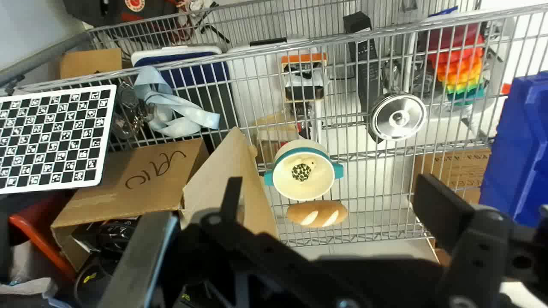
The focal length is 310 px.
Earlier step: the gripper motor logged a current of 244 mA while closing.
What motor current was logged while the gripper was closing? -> 244 mA
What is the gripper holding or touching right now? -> The gripper doesn't appear to be holding anything.
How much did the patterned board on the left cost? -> I can't tell its price from the photo.
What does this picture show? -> It shows a robot gripper's view of a wire rack holding assorted items, with a cardboard box and a black-and-white patterned board to the left.
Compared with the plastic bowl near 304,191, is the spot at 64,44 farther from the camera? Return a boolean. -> True
